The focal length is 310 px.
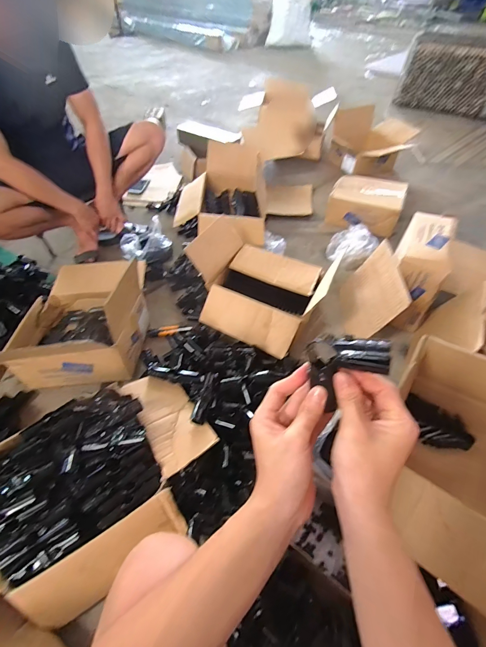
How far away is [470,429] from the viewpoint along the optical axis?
2.473ft

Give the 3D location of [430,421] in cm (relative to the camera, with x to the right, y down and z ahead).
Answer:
(48.3, 25.1, 78.8)

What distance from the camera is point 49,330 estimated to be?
3.320 feet

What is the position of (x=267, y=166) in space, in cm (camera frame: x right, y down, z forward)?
(15.7, -99.0, 193.1)

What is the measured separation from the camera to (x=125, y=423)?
27.30 inches

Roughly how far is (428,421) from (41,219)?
1.444 metres

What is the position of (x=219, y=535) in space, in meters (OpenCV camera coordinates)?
(-0.022, 0.198, 0.286)

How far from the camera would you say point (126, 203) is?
5.438ft

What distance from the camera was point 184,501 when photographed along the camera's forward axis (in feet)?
2.180

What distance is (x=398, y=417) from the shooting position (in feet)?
0.952

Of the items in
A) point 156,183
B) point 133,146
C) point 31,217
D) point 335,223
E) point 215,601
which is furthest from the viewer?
point 156,183

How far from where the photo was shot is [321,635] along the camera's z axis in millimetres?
587

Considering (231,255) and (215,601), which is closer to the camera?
(215,601)

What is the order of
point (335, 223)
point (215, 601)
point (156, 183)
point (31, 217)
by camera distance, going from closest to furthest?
point (215, 601), point (31, 217), point (335, 223), point (156, 183)

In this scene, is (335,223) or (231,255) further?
(335,223)

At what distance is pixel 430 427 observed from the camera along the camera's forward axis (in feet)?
2.550

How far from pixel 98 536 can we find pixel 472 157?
2909 mm

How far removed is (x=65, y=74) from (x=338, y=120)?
1.587 metres

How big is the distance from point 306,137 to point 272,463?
7.180 feet

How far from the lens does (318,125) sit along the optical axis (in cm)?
197.4

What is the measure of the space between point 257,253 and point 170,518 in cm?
86.6

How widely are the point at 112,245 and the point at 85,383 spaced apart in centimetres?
75.1

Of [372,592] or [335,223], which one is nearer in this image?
[372,592]
